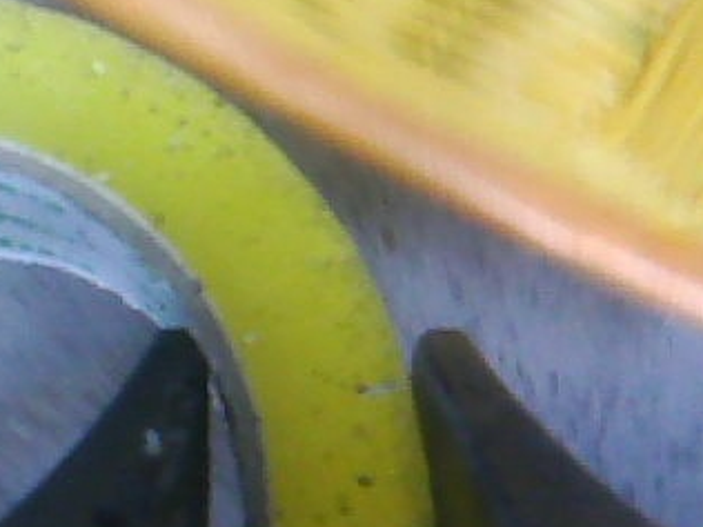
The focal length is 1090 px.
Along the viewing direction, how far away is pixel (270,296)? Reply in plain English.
Pixel (270,296) sits about 4.2 inches away.

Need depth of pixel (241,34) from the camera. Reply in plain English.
Somewhere near 6.8 inches.

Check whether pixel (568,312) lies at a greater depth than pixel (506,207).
Yes.

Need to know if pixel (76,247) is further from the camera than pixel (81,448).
Yes.

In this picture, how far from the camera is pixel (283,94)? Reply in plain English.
The depth is 6.8 inches.

